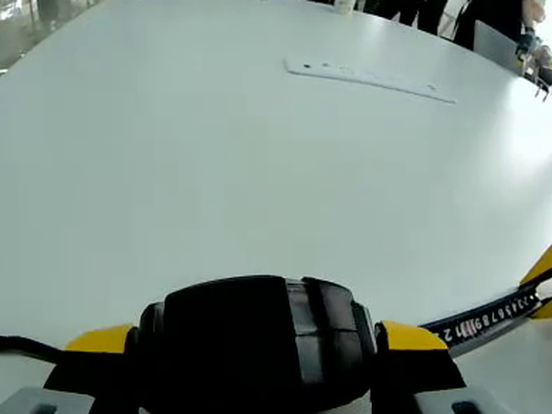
**I want to know how far the black tape measure at (257, 346) is from the camera. Tell me briefly.**
Estimated at 69 mm.

**distance from camera to the surface at (311, 382)? Tell me briefly.**
Roughly 66 mm.

**What distance is the surface at (447, 295) from the camera at? Tell me briefly.**
Approximately 190 mm.

**Compare the depth of the surface at (453, 2) and the surface at (128, 292); which is closer to the camera? Tell me briefly.**
The surface at (128, 292) is closest.

**Based on this photo, what's the distance between the surface at (453, 2) and the black tape measure at (257, 346)? Tell me briefly.**
I'd say 5175 mm.

**Find the distance between the surface at (197, 37) and the camera. Tell me briefly.**
Close to 433 mm.

**Tell me how far it is between the surface at (128, 292) and the surface at (447, 295). Tell me briefly.**
Approximately 218 mm.

**The surface at (212, 74) nearer to the lens than the surface at (151, 36)?**
yep

